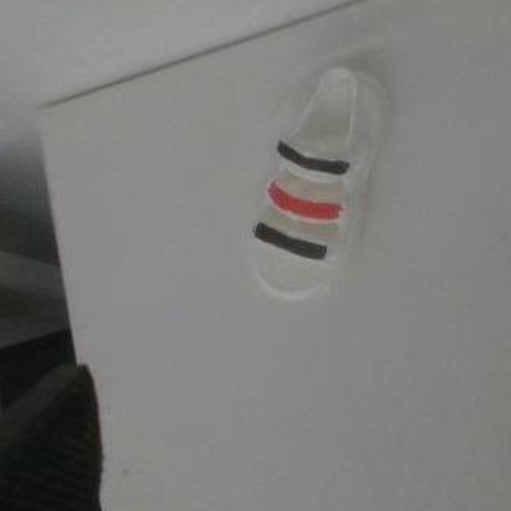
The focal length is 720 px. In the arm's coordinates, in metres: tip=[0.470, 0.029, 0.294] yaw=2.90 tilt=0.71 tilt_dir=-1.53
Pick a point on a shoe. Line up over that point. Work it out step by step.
Shoe: pixel (310, 202)
Going straight down, the gripper lands at: (434, 425)
Error right in the picture: about -0.049 m
Error up in the picture: about 0.111 m
Picture right, in the arm's axes = (cos(yaw), sin(yaw)) = (cos(2.90), sin(2.90)) = (-0.971, 0.239)
Picture up, in the arm's axes = (-sin(yaw), cos(yaw)) = (-0.239, -0.971)
Move = error right * picture right + error up * picture up = -0.049 * (-0.971, 0.239) + 0.111 * (-0.239, -0.971) = (0.021, -0.119) m
New position = tip + move = (0.470, 0.029) + (0.021, -0.119) = (0.491, -0.090) m
Distance to move = sqrt(0.021^2 + (-0.119)^2) = 0.121 m
Lined up to begin with (within 0.02 m)? 0.121 >= 0.02, so no
